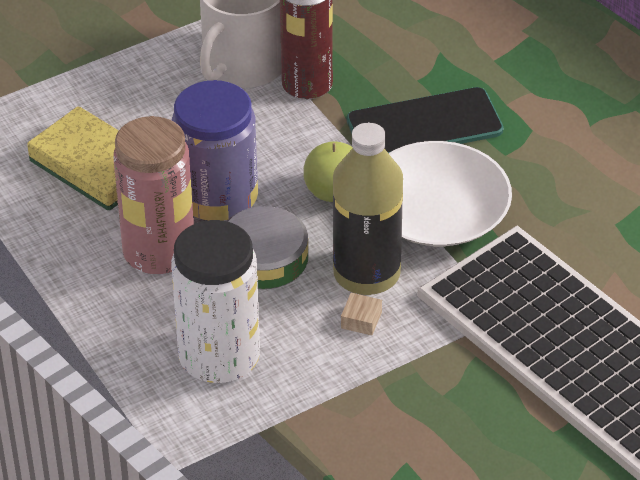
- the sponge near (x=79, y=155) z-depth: 2.23 meters
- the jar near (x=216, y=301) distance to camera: 1.97 meters
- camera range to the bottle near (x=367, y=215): 2.06 meters
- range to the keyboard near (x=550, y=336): 2.07 meters
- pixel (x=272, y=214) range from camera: 2.16 meters
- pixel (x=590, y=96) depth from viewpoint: 2.33 meters
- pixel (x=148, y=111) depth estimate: 2.32 meters
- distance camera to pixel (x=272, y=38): 2.31 meters
